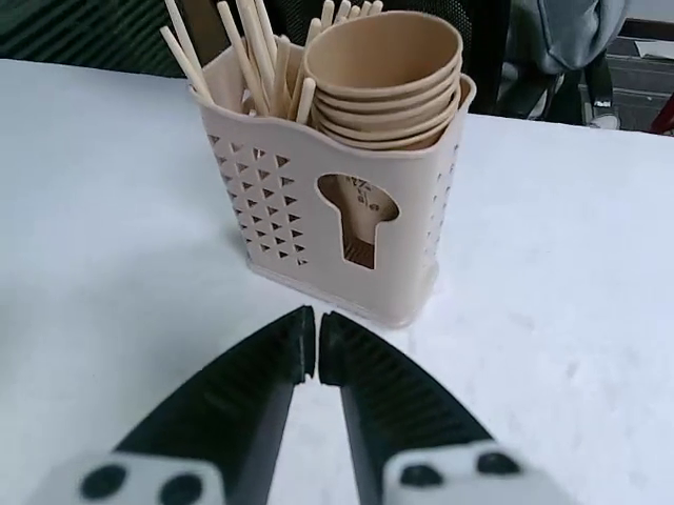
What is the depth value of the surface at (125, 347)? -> 34.5 centimeters
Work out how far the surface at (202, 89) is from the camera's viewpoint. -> 25.3 centimeters
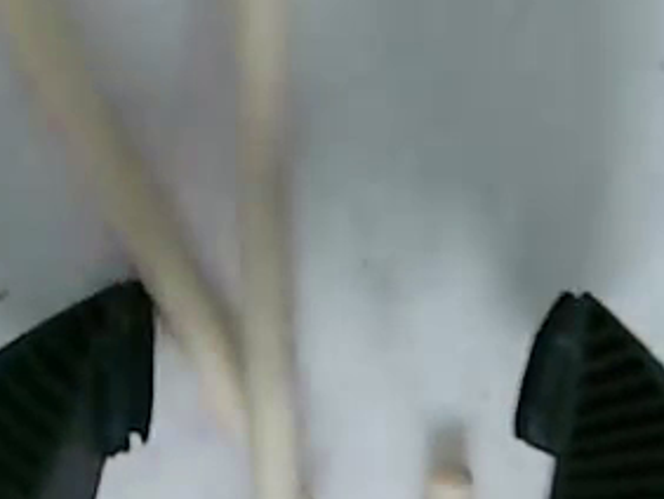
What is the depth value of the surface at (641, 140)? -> 14.9 centimeters
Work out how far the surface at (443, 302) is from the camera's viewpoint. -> 14.9 centimeters
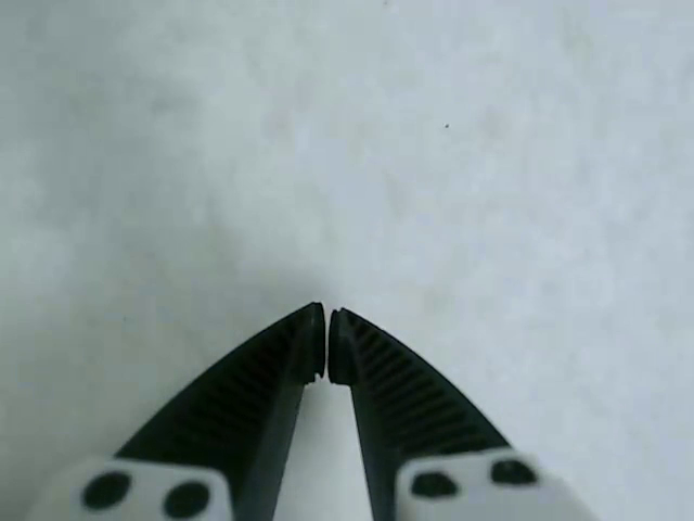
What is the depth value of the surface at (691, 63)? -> 14.5 centimeters
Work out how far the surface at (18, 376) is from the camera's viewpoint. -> 14.0 centimeters
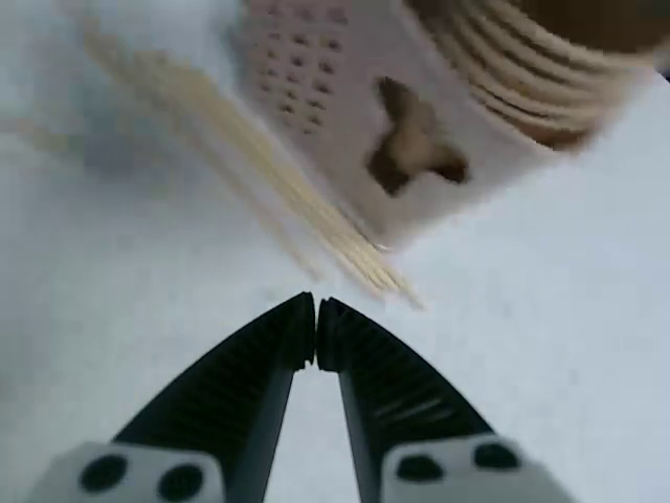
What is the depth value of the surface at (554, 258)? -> 32.6 centimeters
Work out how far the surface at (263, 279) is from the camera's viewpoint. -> 27.6 centimeters
